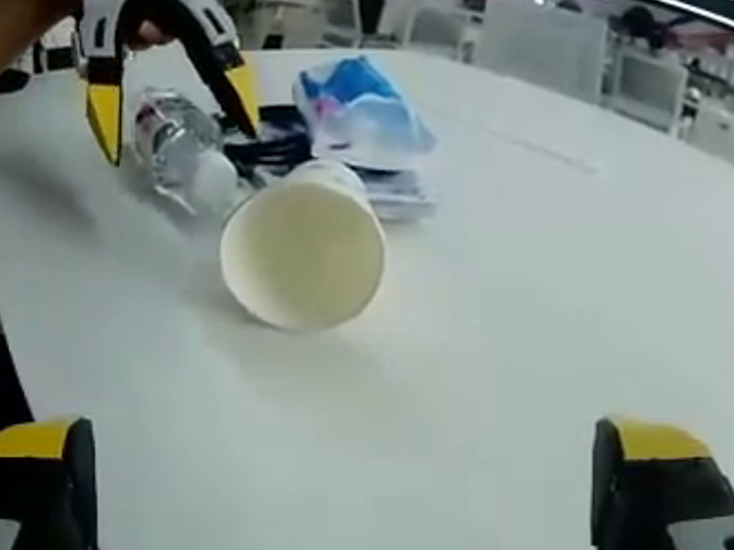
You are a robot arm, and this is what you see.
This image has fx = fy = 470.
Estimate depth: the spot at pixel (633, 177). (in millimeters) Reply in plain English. Measured from the camera, the spot at pixel (633, 177) is 546 mm away.
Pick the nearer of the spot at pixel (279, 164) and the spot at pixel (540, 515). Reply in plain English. Depth-wise, of the spot at pixel (279, 164) and the spot at pixel (540, 515), the nearer is the spot at pixel (540, 515).
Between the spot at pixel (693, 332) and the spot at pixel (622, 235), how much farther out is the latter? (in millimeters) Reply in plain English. In this image, the spot at pixel (622, 235) is behind the spot at pixel (693, 332) by roughly 114 mm.
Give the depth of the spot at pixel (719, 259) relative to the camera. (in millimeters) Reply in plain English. The distance between the lens and the spot at pixel (719, 259) is 374 mm.
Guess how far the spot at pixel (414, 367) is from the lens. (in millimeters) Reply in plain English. The range from the camera to the spot at pixel (414, 367) is 219 mm.
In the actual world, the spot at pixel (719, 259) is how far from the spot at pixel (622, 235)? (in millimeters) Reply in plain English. The straight-line distance between the spot at pixel (719, 259) and the spot at pixel (622, 235) is 125 mm.
